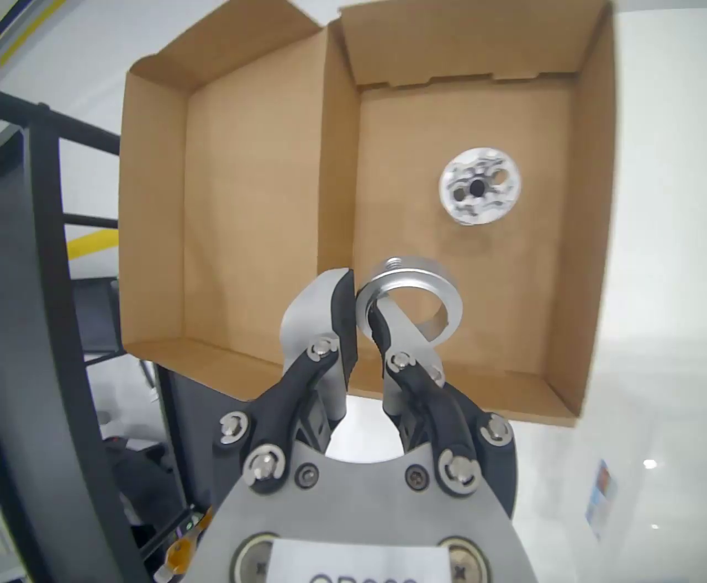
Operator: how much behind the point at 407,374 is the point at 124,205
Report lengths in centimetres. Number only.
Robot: 20.1
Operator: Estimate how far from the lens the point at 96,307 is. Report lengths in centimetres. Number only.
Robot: 133.7
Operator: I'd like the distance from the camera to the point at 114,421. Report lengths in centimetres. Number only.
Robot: 155.3
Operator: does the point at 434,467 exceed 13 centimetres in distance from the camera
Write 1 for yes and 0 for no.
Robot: 0
